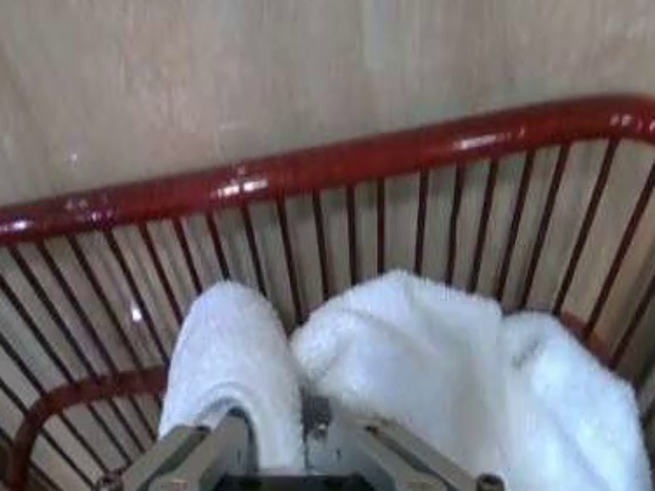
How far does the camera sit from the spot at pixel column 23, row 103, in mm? 251 millimetres
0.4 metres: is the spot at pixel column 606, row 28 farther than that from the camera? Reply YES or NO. NO
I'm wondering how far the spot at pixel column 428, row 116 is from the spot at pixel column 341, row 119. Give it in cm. 4.4 centimetres
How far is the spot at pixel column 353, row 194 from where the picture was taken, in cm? 30.3 centimetres
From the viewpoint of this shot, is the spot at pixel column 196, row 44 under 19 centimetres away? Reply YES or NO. NO
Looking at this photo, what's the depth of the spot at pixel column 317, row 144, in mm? 293 millimetres
